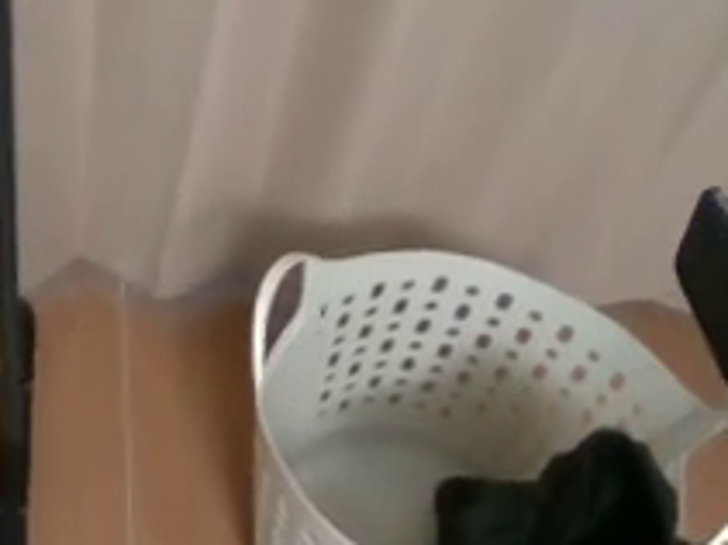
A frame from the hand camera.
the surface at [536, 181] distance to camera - 140.5cm
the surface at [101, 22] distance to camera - 109.8cm
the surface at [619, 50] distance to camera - 123.8cm
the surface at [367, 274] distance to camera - 115.5cm
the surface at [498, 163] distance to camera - 136.3cm
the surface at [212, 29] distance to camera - 107.4cm
